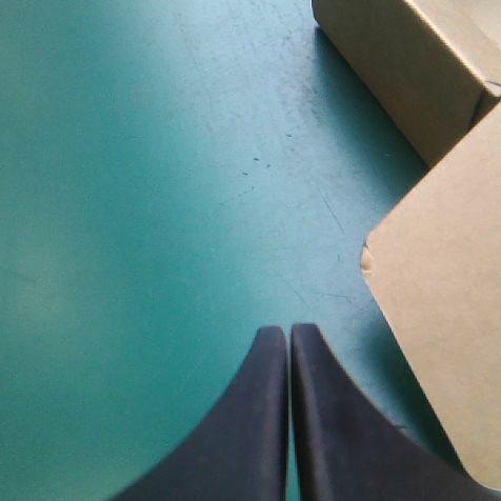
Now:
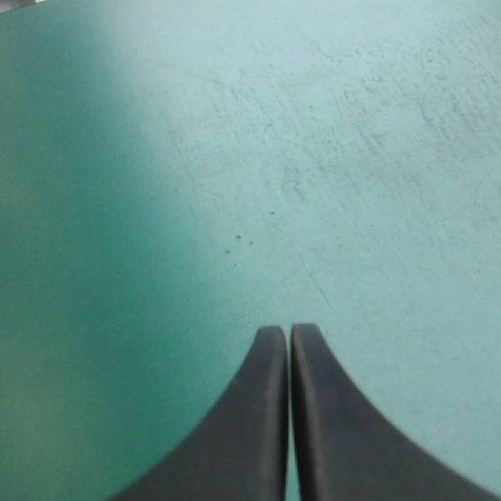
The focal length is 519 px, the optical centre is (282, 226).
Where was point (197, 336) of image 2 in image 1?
[218, 254]
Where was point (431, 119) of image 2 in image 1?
hidden
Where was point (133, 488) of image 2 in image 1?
on the gripper
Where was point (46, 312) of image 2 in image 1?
[75, 224]
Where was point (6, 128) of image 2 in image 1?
[15, 27]
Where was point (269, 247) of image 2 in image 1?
[286, 171]
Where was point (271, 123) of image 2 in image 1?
[289, 35]
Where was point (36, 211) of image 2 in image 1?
[55, 121]
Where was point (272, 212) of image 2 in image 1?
[289, 134]
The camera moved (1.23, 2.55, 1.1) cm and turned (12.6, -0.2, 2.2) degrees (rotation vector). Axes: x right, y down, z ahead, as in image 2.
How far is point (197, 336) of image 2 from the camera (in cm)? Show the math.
In image 1: (218, 254)
Lens distortion: small
With the camera's turn undone = (218, 254) rotated by (-12.6, 0.2, -2.2) degrees = (221, 374)
Shift in y = 374 - 336 = 38 px
Pixels from centre = 374 - 226 = 148 px
Depth = (focal length * move down - pixels from centre * move ahead) / shift = (519 * 2.55 - 148 * 1.1) / 38 = (1323.45 - 162.8) / 38 = 1160.65 / 38 = 30.5 cm
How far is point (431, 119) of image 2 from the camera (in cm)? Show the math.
In image 1: hidden, so can't triangulate
Estimated depth: about 39.0 cm
